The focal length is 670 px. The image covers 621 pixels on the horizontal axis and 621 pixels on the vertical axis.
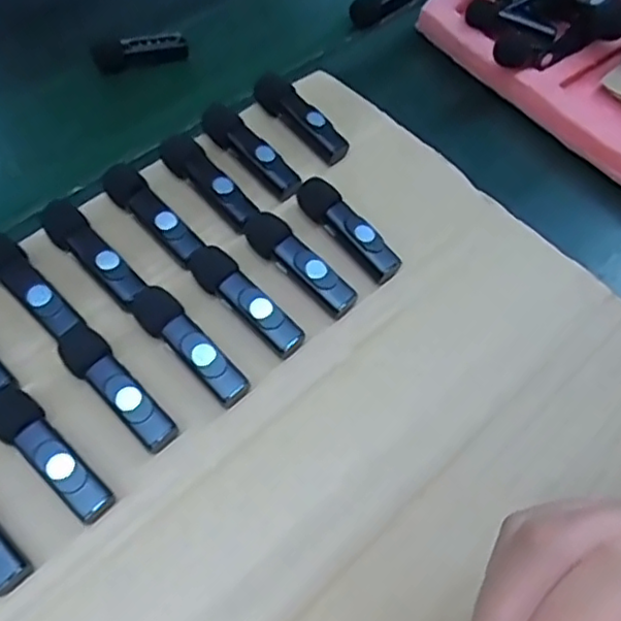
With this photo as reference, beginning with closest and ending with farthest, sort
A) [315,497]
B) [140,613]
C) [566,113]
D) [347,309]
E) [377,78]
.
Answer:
[140,613]
[315,497]
[347,309]
[566,113]
[377,78]

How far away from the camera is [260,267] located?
1.071 ft

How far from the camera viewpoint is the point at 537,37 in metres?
0.461

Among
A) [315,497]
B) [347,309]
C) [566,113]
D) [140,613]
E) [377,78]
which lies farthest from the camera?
[377,78]

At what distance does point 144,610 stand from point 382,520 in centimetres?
9.8

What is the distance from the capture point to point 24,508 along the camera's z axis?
26.2 cm

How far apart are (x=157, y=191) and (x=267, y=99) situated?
0.081m

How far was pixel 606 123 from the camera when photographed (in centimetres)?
43.5

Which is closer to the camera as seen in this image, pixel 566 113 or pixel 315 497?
pixel 315 497

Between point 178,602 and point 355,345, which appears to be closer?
point 178,602

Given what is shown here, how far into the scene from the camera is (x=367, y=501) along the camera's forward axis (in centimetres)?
27.8

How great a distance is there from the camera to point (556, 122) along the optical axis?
0.438 meters

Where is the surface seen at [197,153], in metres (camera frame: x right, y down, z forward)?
(-0.058, -0.080, 0.339)

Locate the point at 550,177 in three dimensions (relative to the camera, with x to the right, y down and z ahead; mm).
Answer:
(160, -89, 444)

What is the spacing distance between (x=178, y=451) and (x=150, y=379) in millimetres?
37

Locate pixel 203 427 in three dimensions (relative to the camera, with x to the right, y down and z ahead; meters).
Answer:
(-0.046, 0.050, 0.285)

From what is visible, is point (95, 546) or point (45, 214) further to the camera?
point (45, 214)

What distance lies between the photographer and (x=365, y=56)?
0.492 metres

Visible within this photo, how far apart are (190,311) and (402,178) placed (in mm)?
138

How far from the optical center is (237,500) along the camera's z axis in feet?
0.890

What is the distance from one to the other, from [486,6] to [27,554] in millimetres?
435

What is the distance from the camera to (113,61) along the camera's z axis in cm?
46.2
